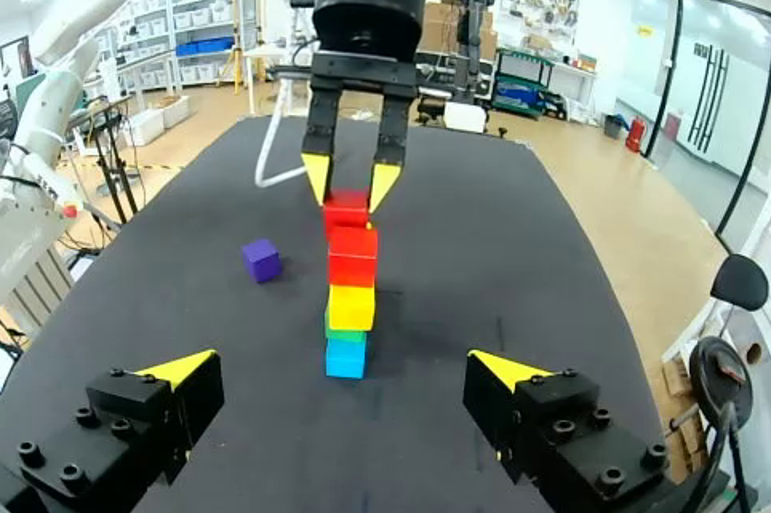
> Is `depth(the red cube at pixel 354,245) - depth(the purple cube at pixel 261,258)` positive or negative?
negative
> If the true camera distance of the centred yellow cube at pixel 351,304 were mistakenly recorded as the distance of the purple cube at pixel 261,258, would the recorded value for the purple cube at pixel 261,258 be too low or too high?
too low
